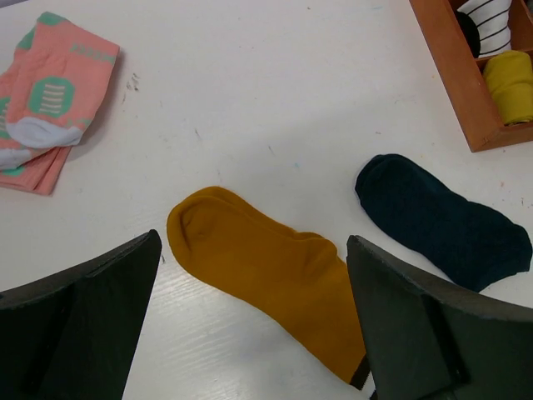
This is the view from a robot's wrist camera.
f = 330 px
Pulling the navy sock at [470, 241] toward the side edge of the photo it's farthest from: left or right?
left
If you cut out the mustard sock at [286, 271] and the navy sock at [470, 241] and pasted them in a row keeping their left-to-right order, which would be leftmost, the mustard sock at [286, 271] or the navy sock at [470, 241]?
the mustard sock
